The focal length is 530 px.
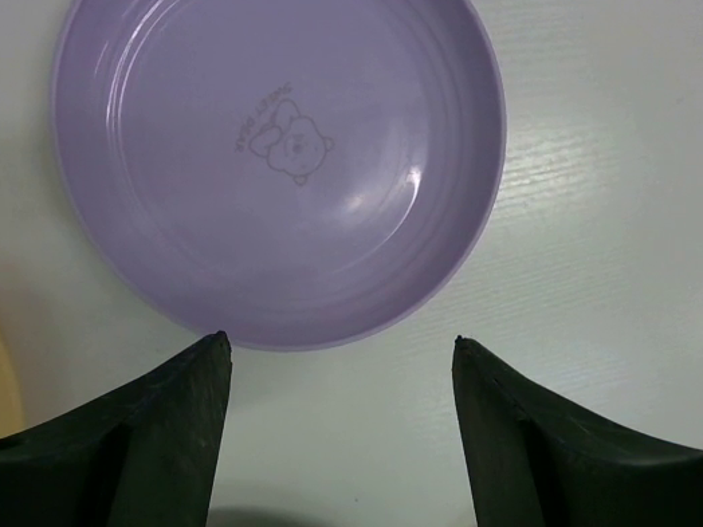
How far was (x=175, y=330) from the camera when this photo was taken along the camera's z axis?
0.260 meters

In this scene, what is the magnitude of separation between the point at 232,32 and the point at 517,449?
226 millimetres

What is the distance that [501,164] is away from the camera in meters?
0.251

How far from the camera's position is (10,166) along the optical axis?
23.9 cm

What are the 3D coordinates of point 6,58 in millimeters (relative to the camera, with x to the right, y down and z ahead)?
(-149, -88, 233)

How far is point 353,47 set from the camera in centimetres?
25.5

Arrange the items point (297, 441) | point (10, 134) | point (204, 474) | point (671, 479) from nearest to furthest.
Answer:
point (671, 479) → point (204, 474) → point (10, 134) → point (297, 441)

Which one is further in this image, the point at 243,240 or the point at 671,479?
the point at 243,240

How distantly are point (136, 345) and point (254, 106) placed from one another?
0.128m

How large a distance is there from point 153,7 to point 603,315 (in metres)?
0.281

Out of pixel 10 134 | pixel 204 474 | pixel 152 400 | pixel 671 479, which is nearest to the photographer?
pixel 671 479

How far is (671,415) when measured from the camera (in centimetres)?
31.7

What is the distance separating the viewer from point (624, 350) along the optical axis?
0.305 m

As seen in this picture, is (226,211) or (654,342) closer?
(226,211)

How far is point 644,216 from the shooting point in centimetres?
29.5

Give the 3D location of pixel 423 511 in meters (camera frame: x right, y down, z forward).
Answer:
(0.041, 0.144, 0.296)

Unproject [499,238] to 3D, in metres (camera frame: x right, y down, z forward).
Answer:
(0.080, -0.014, 0.282)

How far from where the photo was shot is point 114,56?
239 mm

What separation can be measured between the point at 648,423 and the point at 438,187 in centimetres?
20.2

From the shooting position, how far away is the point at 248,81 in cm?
25.0

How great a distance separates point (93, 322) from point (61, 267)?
0.096ft

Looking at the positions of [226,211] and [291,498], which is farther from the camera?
[291,498]

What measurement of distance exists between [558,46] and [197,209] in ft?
0.664
